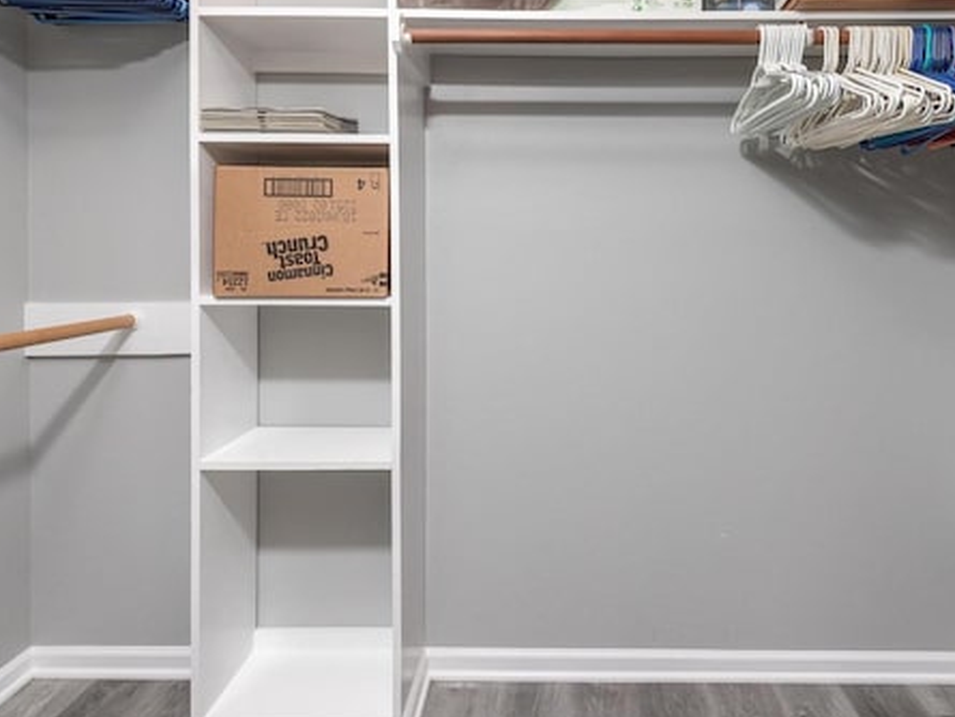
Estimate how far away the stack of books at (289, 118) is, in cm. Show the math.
Opposite edges: (200, 118), (358, 122)
True size ≈ 37.6 cm
Size in pixels = √((358 − 200)² + (122 − 118)²) = 158 px
Focal length ≈ 760 px
Depth = focal length × true size ÷ size in pixels = 760 × 37.6 ÷ 158 = 180.9 cm
